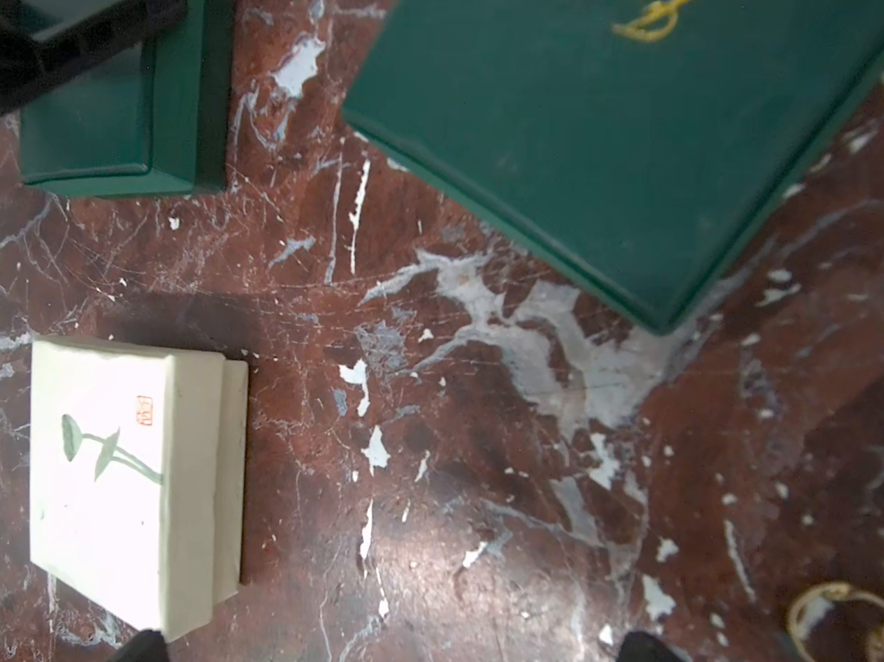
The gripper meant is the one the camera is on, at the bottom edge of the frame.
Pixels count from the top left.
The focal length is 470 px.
Is the target, the flat green box at [640, 120], left or right of where the fingers are? Answer: Right, no doubt.
camera image wise should i go up or down to be aiming at the flat green box at [640, 120] Answer: Camera frame says up.
Would the hand remain short of the flat green box at [640, 120] following a 5 centimeters forward move along its axis? (Y/N) Answer: N
